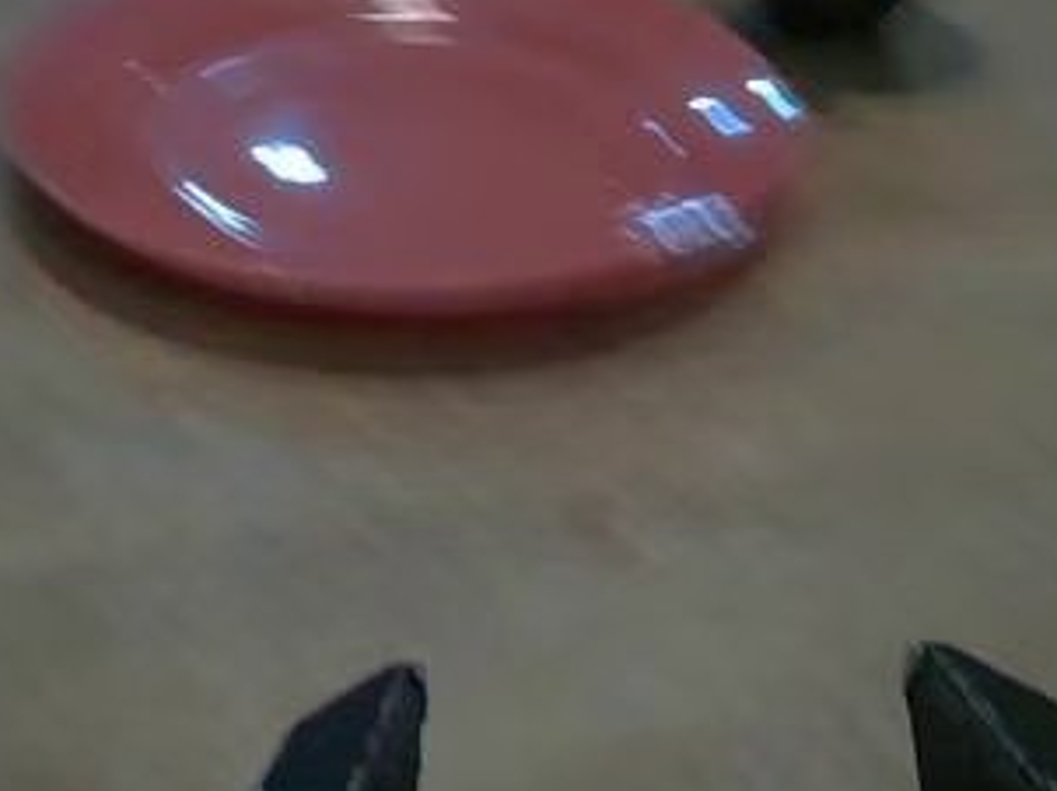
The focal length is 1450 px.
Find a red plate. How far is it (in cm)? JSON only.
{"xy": [407, 127], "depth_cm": 39.9}
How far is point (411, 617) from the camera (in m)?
0.255
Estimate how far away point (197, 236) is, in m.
0.336
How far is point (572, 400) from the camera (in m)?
0.310
